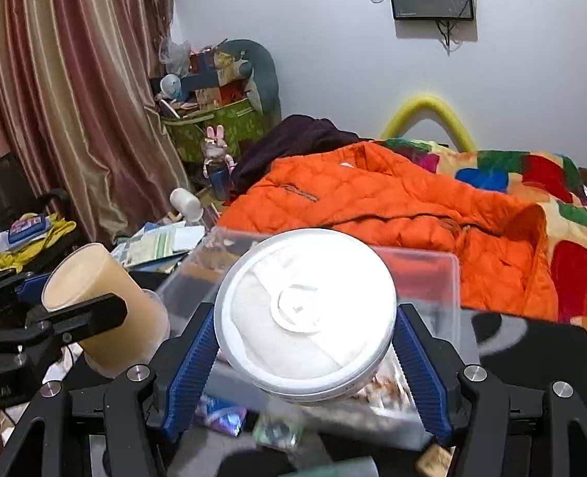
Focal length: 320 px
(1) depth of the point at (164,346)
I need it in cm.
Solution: about 8.7 cm
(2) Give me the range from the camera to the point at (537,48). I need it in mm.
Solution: about 968 mm
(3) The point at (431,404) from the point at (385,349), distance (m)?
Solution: about 0.026 m
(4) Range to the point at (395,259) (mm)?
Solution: about 284 mm
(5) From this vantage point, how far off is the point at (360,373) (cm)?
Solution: about 9.0 cm
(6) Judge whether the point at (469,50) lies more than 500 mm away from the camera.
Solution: yes
